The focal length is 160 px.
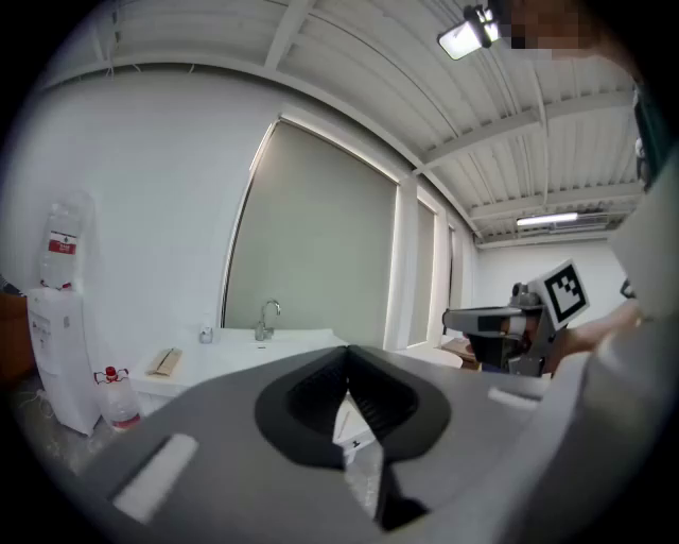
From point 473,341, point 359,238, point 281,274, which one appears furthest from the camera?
point 359,238

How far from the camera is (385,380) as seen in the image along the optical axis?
0.234 feet

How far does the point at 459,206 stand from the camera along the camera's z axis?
7.406 feet

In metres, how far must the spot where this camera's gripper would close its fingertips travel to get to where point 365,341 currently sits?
1.560

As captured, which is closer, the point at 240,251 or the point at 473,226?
the point at 240,251

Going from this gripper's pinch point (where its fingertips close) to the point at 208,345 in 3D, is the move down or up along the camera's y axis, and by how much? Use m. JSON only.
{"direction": "down", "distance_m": 0.312}

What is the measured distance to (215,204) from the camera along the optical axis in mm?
735

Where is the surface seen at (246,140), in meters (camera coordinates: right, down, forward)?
(-0.647, -0.887, 0.802)

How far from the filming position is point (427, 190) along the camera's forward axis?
1950 millimetres

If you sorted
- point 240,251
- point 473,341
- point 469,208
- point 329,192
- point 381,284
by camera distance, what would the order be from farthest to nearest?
point 469,208, point 381,284, point 329,192, point 240,251, point 473,341

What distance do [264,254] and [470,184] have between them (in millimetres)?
2969

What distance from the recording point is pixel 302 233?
46.79 inches

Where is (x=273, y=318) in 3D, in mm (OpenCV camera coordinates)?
(-486, 325, 1045)

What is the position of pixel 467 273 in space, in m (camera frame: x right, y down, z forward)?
(2.530, 0.034, 2.764)

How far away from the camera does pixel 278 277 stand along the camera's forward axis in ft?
3.544

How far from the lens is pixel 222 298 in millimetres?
872

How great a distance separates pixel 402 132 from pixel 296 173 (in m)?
1.316

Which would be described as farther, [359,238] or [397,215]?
[397,215]

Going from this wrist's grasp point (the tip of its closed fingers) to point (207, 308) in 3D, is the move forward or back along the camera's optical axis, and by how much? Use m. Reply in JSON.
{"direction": "forward", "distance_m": 0.594}

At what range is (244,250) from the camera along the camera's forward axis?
961mm

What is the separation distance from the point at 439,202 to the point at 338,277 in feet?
6.820

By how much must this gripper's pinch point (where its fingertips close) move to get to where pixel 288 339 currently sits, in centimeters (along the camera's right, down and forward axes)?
(-34.7, 36.7, 81.3)

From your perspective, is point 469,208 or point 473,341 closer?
point 473,341

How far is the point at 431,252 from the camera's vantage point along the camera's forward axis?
2.272 m

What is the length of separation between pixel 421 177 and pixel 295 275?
2.093m

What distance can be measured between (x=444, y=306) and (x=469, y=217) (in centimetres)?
183.4

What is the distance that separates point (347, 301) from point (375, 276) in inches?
15.98
